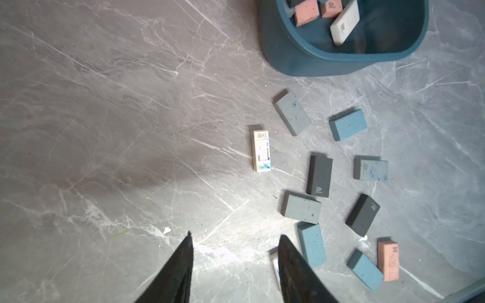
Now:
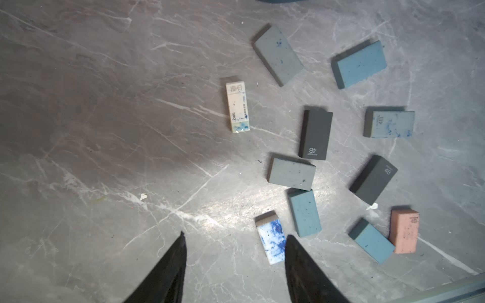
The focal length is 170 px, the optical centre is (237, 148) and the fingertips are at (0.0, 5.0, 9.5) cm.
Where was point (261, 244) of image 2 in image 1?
[275, 277]
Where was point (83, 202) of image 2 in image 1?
[102, 236]
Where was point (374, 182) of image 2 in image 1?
[364, 217]
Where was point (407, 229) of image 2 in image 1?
[391, 258]
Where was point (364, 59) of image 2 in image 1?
[352, 121]
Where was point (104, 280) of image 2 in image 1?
out of view
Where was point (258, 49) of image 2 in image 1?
[279, 107]
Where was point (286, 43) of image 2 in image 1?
[299, 105]
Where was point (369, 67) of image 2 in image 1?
[356, 127]
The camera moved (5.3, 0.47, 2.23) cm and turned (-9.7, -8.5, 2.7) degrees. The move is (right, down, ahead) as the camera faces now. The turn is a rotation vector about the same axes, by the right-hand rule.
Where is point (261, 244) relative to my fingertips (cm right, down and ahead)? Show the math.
In image 1: (275, 277)
Lens distortion: small
With the camera's turn undone = (275, 277) rotated by (9.7, 8.5, -2.7) degrees = (302, 239)
Parallax in x = 302 - 261 = 41 px
Pixels from centre = 302 - 237 = 65 px
Depth = (focal length * move right - pixels from centre * move ahead) / parallax = (170 * 5.3 - 65 * 2.23) / 41 = (901 - 144.95) / 41 = 756.05 / 41 = 18.4 cm
Right of the camera ≈ 2.7 cm
Down from the camera ≈ 9.7 cm
From the fingertips = (right, down, depth) - fingertips = (2.7, 9.7, 18.4) - (0.0, 5.0, 9.5) = (2.7, 4.7, 8.9) cm
Would the fingertips close on that exact spot? no
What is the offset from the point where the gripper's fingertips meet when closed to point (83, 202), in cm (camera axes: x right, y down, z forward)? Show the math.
In image 1: (102, 236)
Lens distortion: small
With the camera's turn undone = (102, 236) rotated by (9.7, 8.5, -2.7) degrees = (149, 201)
Parallax in x = 149 - 83 = 66 px
Pixels from centre = 149 - 237 = -88 px
Depth = (focal length * move right - pixels from centre * move ahead) / parallax = (170 * 5.3 - (-88) * 2.23) / 66 = (901 - (-196.24)) / 66 = 1097.24 / 66 = 16.6 cm
Right of the camera ≈ -15.0 cm
Down from the camera ≈ 4.9 cm
From the fingertips = (right, down, depth) - fingertips = (-15.0, 4.9, 16.6) - (0.0, 5.0, 9.5) = (-15.0, -0.1, 7.1) cm
Would the fingertips close on that exact spot? no
